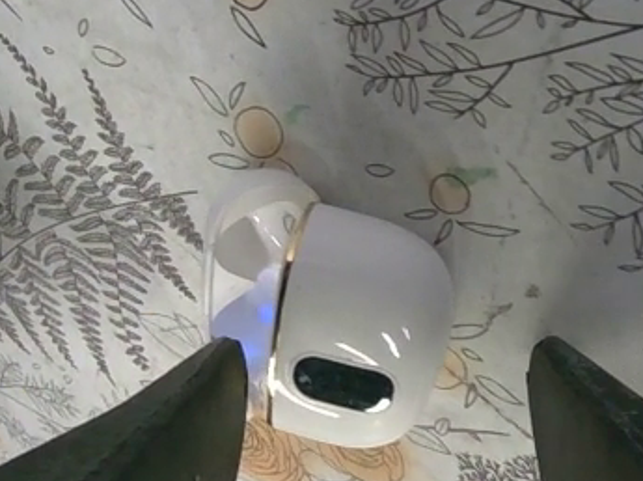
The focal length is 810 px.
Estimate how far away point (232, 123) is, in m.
0.17
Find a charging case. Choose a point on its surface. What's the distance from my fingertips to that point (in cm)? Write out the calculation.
Where the fingertips would meet: pixel (387, 356), depth ≈ 14.9 cm
Charging case: pixel (327, 286), depth ≈ 14.3 cm
Forward = object depth − fingertip depth = 14.3 − 14.9 = -0.6 cm
Right of the fingertips ≈ -1.1 cm
Down from the fingertips ≈ -1.3 cm
Straight-line distance = √(forward² + right² + down²) = √((-0.6)² + (-1.1)² + (-1.3)²) = 1.8 cm
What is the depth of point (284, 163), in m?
0.16
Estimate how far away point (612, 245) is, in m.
0.13
